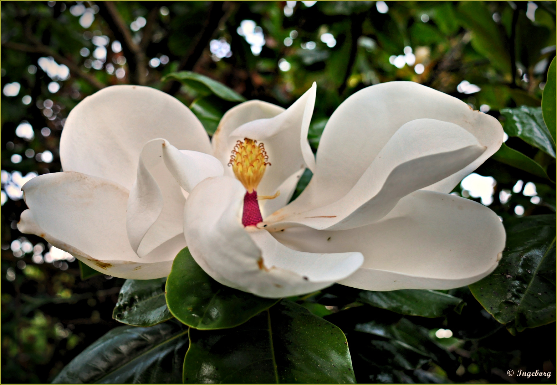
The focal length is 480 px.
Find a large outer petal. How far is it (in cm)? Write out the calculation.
Location: (415, 243)
Edges: (277, 238), (504, 238)
Apparent span = 504 - 277 = 227 px
Actual span ≈ 10.4 cm
Distance from the camera = focal length × actual span / apparent span = 480 × 10.4 / 227 = 22.0 cm
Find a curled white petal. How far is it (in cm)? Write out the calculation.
Location: (378, 128)
Edges: (317, 158), (494, 118)
Apparent span = √((494 - 317)² + (158 - 118)²) = 181 px
Actual span ≈ 9.2 cm
Distance from the camera = focal length × actual span / apparent span = 480 × 9.2 / 181 = 24.4 cm
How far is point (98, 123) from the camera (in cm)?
25.5
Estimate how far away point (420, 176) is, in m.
0.196
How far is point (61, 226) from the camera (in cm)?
21.6
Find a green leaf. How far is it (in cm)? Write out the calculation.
Location: (207, 297)
Edges: (167, 280), (251, 316)
Apparent span = √((251 - 167)² + (316 - 280)²) = 91 px
Actual span ≈ 3.9 cm
Distance from the camera = focal length × actual span / apparent span = 480 × 3.9 / 91 = 20.6 cm
